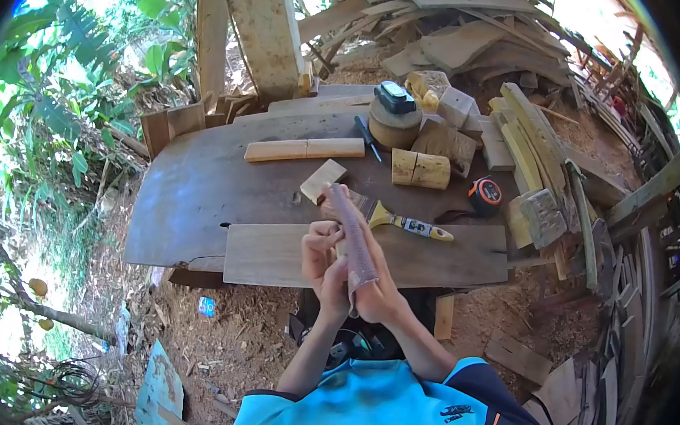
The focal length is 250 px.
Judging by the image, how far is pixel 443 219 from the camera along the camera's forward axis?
0.409m

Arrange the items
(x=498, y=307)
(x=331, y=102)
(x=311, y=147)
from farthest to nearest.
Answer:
(x=498, y=307) > (x=331, y=102) > (x=311, y=147)

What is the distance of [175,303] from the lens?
4.631ft

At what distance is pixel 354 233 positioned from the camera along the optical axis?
192mm

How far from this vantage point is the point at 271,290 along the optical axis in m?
1.106

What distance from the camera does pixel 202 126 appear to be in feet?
1.897

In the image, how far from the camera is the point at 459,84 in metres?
1.736

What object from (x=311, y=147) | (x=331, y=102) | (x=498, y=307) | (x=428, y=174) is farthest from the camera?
(x=498, y=307)

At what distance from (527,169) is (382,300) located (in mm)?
423

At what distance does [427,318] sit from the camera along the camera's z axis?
21.52 inches

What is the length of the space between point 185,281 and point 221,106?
649 millimetres

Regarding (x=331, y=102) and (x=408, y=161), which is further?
(x=331, y=102)

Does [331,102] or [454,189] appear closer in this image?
[454,189]

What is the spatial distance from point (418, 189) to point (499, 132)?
0.874 ft

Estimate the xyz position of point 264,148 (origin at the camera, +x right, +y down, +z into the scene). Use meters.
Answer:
(-0.153, -0.133, 0.475)

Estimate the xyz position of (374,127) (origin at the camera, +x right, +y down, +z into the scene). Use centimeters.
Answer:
(6.7, -16.3, 44.9)

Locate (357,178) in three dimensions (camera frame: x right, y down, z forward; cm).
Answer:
(3.1, -6.3, 45.1)

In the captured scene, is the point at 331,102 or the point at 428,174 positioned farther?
the point at 331,102

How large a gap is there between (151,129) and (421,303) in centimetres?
84.8

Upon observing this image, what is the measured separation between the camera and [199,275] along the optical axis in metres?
0.879

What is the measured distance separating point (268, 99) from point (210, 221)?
0.533 m

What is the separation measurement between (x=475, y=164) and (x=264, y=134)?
458 millimetres

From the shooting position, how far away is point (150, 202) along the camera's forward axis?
45.8cm
